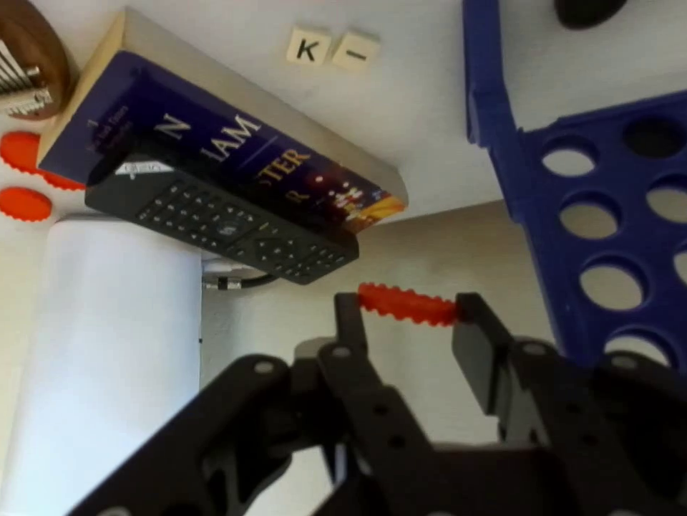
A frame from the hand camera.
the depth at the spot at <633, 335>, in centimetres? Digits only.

21.5

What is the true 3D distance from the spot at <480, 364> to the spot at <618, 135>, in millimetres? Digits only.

163

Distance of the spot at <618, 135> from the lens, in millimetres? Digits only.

252

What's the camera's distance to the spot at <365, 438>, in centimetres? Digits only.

8.9

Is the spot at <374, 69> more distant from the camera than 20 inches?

no

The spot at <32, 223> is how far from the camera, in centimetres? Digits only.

36.3

